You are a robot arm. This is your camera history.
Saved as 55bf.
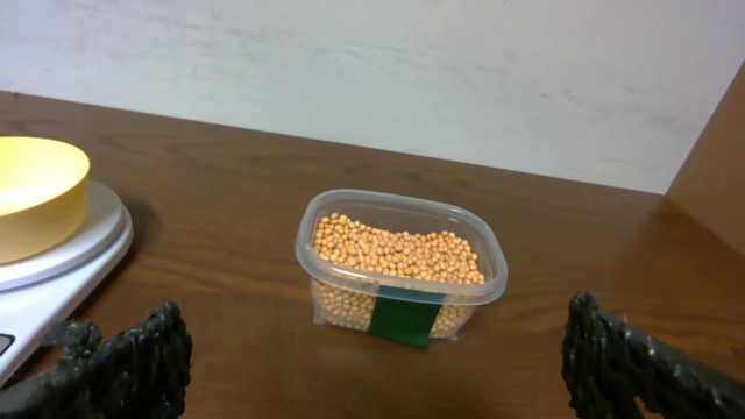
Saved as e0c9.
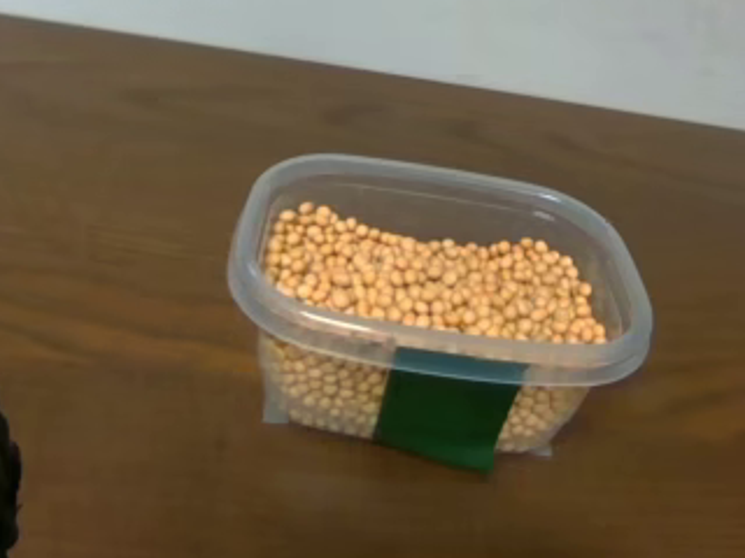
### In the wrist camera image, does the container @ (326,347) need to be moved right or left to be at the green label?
right

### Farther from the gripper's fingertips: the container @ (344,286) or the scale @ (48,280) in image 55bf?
scale

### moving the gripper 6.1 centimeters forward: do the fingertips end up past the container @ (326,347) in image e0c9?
No

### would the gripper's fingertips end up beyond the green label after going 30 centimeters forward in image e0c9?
Yes

